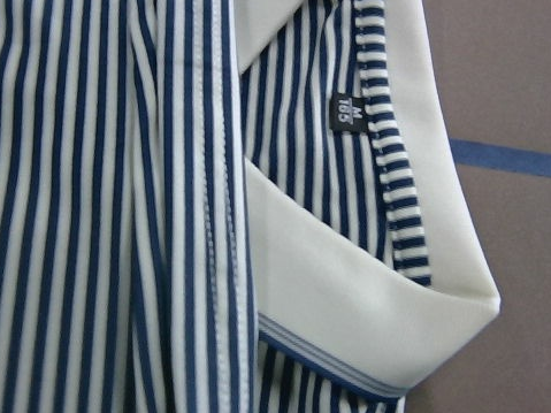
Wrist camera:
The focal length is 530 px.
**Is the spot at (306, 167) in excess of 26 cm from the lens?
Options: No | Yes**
No

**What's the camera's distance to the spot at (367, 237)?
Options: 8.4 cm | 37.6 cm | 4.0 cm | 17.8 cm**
17.8 cm

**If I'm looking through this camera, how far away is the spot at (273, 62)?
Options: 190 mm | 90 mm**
190 mm

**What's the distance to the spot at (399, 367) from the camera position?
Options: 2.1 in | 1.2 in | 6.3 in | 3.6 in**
6.3 in

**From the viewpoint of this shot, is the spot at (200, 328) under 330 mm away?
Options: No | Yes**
Yes

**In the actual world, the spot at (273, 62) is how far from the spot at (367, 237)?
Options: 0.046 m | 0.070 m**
0.070 m

